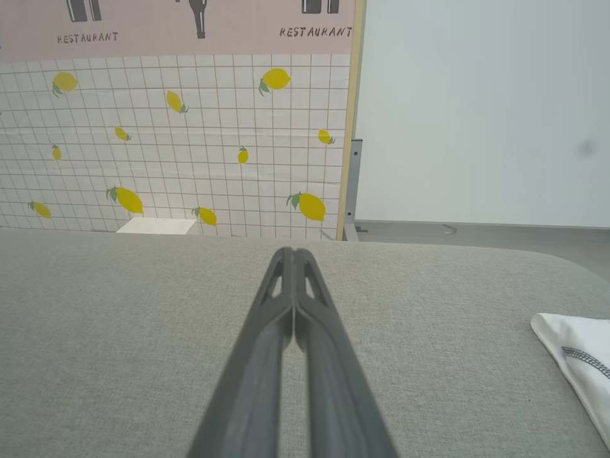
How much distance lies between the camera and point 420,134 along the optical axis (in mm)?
1013

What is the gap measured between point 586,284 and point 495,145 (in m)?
0.742

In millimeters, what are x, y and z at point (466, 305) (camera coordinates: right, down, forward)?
(171, 81, 343)

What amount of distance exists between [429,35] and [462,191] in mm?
499

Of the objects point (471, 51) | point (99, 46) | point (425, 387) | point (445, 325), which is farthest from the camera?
point (471, 51)

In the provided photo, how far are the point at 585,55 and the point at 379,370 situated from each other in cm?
113.8

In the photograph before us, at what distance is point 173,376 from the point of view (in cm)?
24.5

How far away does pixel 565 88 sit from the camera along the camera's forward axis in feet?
3.064

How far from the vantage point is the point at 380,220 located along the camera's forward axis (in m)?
1.157

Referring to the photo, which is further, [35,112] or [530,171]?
[530,171]

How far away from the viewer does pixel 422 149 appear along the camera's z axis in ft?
3.392

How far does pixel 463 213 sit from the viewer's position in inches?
44.56

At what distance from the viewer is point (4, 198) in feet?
3.278

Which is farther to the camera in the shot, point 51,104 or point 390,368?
point 51,104

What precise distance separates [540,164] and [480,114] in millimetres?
269

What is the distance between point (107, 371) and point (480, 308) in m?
0.360

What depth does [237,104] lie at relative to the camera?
2.739 feet

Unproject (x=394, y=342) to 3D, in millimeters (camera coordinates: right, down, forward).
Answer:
(80, 102, 287)

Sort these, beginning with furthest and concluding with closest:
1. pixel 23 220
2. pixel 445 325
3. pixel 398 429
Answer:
pixel 23 220, pixel 445 325, pixel 398 429

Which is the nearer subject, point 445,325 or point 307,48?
point 445,325

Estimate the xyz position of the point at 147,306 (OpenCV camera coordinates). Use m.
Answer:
(-0.164, 0.081, 0.314)

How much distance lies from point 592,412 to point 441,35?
952 mm

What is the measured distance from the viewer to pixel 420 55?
2.982ft
